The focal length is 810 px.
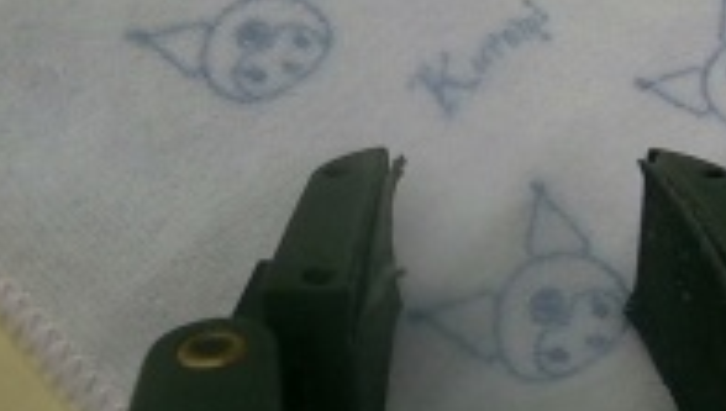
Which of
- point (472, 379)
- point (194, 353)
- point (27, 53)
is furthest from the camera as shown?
point (27, 53)

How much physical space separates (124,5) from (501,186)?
0.08m

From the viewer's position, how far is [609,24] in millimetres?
166

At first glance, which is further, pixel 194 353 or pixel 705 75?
pixel 705 75

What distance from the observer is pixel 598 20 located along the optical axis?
0.547ft

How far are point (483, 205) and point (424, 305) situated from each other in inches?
0.93

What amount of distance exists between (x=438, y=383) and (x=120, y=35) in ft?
0.29

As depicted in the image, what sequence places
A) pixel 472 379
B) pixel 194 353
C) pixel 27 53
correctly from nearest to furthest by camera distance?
pixel 194 353 → pixel 472 379 → pixel 27 53

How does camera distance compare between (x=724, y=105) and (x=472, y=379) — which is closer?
(x=472, y=379)

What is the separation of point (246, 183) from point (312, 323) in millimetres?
65

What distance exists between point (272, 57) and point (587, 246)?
0.225ft

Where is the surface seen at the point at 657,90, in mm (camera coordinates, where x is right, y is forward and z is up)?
(61, 161, 24)

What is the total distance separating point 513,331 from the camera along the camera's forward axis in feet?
0.41

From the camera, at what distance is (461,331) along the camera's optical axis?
12.5cm

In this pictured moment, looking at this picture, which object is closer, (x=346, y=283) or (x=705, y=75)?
(x=346, y=283)

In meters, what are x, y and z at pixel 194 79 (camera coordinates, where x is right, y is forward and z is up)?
(-0.030, 0.150, 0.023)

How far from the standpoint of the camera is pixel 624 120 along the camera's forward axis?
15.7 cm

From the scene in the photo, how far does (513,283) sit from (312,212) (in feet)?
0.17

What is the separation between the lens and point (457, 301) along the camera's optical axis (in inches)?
5.05

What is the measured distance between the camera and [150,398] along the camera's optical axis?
6.7 cm

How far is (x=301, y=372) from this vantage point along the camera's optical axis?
7.9cm

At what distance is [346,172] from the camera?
10.6 centimetres

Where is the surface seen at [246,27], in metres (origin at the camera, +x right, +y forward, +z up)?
(-0.022, 0.157, 0.035)
